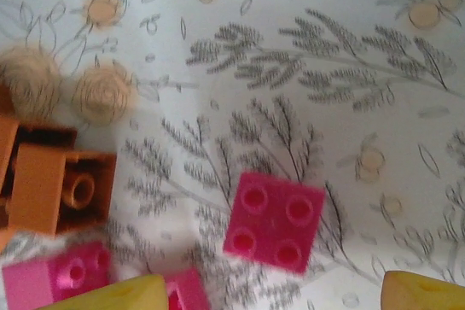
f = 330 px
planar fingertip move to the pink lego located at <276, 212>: right by 0.1 centimetres, then up by 0.7 centimetres
